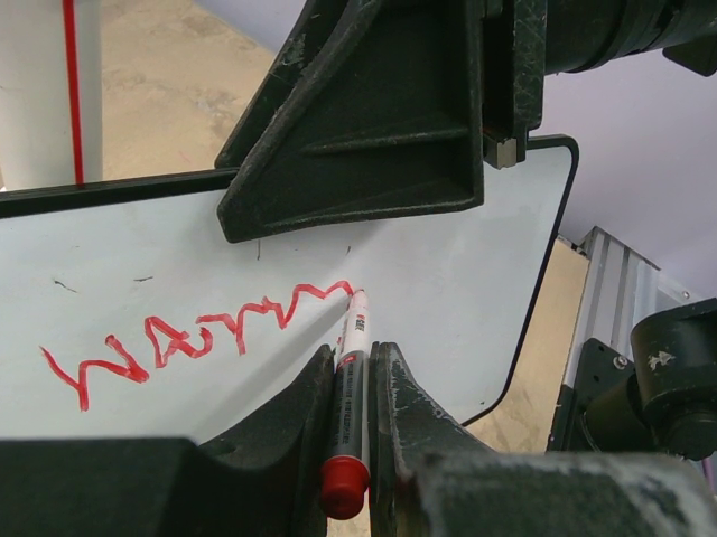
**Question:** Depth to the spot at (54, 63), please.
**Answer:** It's roughly 11.2 cm from the lens.

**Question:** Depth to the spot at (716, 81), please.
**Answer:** It's roughly 45.4 cm from the lens.

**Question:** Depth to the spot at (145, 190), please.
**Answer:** It's roughly 14.6 cm from the lens.

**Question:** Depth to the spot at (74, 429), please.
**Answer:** It's roughly 16.8 cm from the lens.

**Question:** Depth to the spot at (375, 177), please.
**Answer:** It's roughly 14.9 cm from the lens.

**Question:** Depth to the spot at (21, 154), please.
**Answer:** It's roughly 13.0 cm from the lens.

